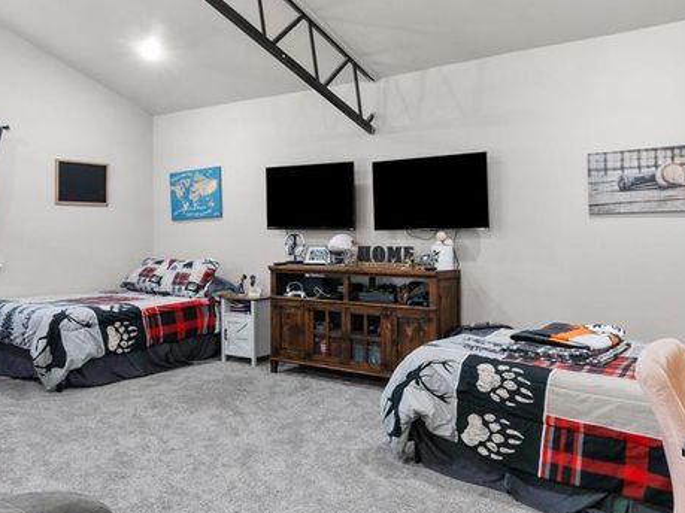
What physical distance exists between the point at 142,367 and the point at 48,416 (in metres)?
1.16

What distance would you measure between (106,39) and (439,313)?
3.79 metres

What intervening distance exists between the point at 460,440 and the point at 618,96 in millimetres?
2636

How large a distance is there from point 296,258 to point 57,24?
116 inches

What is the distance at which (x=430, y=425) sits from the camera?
118 inches

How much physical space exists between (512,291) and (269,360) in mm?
2226

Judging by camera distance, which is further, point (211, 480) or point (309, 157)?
point (309, 157)

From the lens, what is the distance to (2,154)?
5.49m

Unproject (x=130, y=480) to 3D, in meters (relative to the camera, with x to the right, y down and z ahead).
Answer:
(-1.03, 1.09, 2.88)

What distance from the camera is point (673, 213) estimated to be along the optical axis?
3944 mm

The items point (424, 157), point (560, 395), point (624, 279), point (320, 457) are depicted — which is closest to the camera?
point (560, 395)

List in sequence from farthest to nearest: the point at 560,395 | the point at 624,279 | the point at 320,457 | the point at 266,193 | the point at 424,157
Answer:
1. the point at 266,193
2. the point at 424,157
3. the point at 624,279
4. the point at 320,457
5. the point at 560,395

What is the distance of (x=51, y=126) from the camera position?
5.85 metres

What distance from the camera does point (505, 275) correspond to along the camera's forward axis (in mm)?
4589

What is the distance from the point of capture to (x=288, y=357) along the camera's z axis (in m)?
5.07

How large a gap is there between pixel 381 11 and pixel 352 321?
2.30 meters

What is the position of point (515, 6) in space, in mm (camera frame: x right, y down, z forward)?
(1116, -1618, 3999)

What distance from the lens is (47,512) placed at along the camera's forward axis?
1008 mm

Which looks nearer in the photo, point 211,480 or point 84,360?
point 211,480

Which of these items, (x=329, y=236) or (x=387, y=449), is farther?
(x=329, y=236)

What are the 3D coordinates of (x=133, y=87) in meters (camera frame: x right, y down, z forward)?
(-2.17, -1.75, 6.21)

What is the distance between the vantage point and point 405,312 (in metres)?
4.52

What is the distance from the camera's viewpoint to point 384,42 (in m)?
4.63
